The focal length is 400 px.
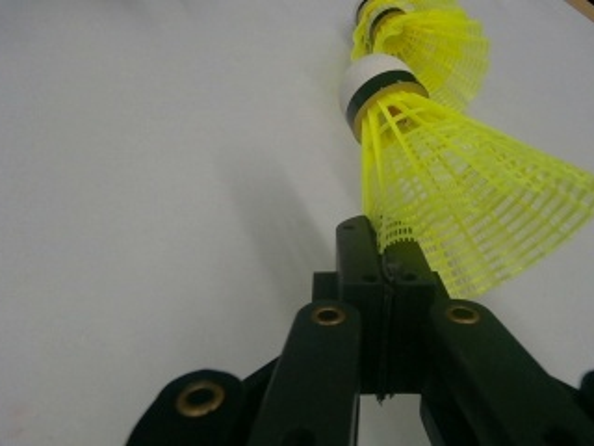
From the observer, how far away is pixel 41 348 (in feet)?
0.45

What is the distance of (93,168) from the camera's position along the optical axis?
0.18m

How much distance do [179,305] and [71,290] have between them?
37 mm

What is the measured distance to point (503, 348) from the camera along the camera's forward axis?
0.06 meters

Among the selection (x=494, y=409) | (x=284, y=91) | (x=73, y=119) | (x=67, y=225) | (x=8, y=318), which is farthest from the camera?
(x=284, y=91)

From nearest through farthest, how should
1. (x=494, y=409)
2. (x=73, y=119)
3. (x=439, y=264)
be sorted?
(x=494, y=409)
(x=439, y=264)
(x=73, y=119)

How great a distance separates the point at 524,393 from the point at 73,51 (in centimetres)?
24.9

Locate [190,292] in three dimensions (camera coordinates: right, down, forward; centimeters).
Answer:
(-3.9, 2.6, 15.2)

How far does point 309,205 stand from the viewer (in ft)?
0.60

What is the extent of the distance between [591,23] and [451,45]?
0.810ft

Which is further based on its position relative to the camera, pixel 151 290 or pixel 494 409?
pixel 151 290

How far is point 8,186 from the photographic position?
16.8 cm

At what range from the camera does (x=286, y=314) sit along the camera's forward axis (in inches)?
5.97

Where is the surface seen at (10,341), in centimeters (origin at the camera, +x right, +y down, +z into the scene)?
(-9.0, 3.7, 13.6)

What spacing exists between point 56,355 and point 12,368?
0.038 ft

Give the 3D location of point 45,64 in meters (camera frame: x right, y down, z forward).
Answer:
(-0.124, -0.079, 0.211)

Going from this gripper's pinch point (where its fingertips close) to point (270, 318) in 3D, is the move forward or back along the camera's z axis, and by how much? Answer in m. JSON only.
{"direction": "forward", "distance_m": 0.039}

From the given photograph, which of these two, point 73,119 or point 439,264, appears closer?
point 439,264

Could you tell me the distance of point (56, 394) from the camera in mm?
129

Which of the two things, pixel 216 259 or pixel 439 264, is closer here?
pixel 439 264

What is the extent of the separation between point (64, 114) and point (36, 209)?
0.05 meters

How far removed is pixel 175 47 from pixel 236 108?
5.9cm

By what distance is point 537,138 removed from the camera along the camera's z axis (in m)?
0.23

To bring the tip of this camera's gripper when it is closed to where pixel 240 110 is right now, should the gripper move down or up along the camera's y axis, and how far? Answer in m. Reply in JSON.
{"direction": "up", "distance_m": 0.064}

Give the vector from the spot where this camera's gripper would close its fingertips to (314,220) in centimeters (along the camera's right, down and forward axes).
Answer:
(-1.1, -0.8, 6.7)

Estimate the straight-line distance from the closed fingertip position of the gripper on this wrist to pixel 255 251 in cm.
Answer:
6.5

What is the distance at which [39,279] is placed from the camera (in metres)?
0.15
